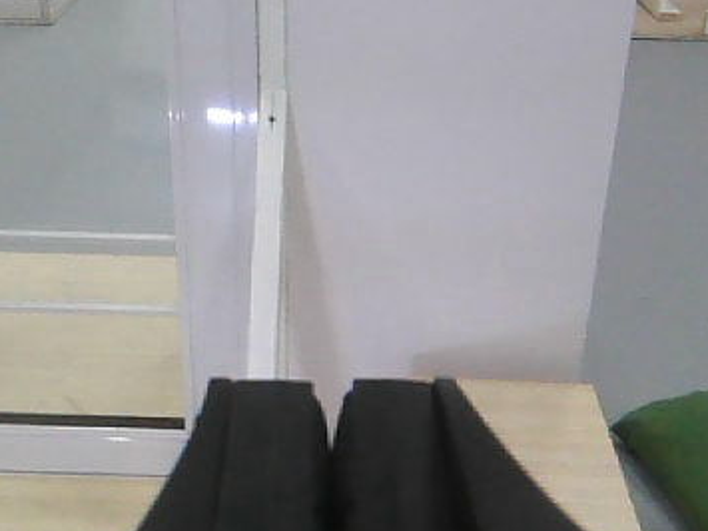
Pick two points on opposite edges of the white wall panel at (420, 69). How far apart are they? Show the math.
Real size ~ 37.4 cm
Endpoints: (290, 69), (625, 69)
Size in the image = 625 - 290 = 335 px
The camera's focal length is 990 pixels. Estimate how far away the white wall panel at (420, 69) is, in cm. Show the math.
Distance = focal length * real size / size in the image = 990 * 37.4 / 335 = 110.5 cm
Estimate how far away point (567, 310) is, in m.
1.248
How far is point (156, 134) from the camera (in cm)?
119.8
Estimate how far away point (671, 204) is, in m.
2.190
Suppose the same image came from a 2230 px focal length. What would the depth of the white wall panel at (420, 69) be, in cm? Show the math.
Distance = focal length * real size / size in the image = 2230 * 37.4 / 335 = 249.0 cm
